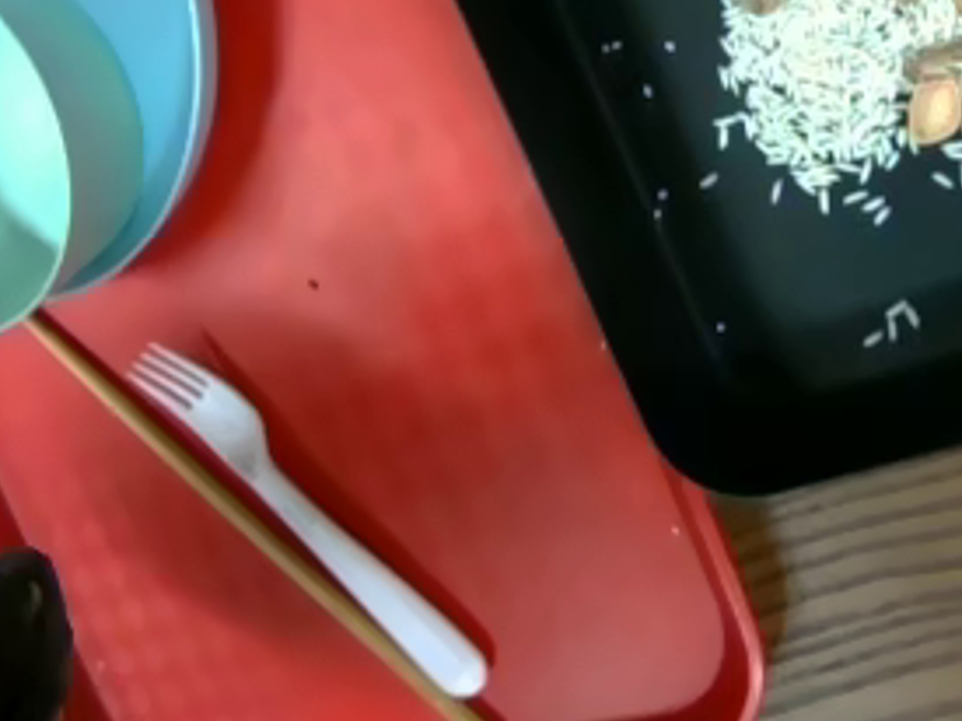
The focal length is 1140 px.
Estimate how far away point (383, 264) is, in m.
0.355
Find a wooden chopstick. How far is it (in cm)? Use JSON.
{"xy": [306, 575], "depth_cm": 38.7}
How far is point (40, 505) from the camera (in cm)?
43.5
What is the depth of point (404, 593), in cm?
37.4
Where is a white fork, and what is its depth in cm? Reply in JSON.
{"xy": [211, 407], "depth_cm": 38.5}
